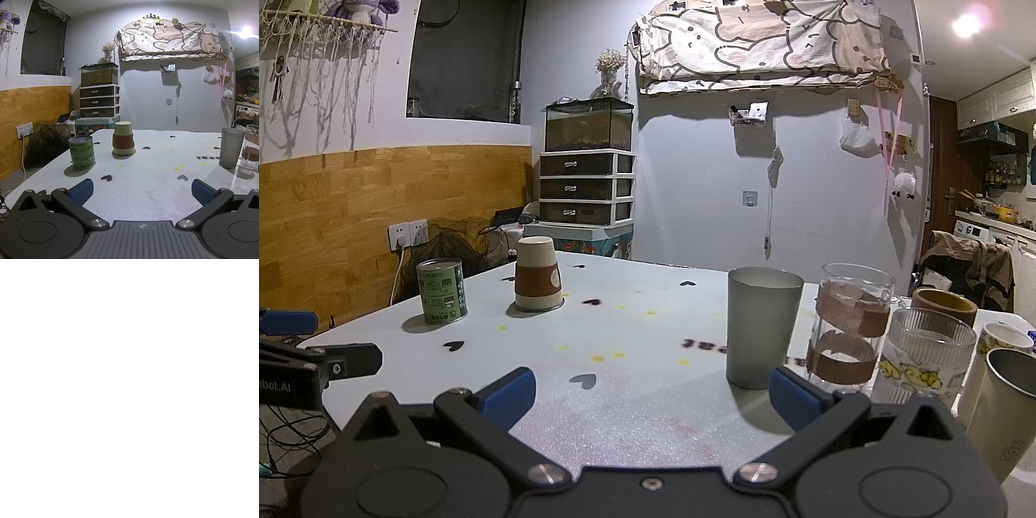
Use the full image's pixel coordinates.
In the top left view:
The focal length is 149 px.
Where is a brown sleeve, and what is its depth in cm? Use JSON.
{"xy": [123, 138], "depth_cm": 48.1}
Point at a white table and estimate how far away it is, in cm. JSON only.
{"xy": [153, 179], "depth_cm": 35.6}
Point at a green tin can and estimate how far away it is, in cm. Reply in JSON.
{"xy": [81, 152], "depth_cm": 37.9}
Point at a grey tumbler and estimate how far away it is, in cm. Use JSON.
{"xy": [230, 147], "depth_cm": 36.9}
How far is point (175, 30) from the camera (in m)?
1.039
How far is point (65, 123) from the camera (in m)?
1.133
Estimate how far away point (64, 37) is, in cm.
117.8
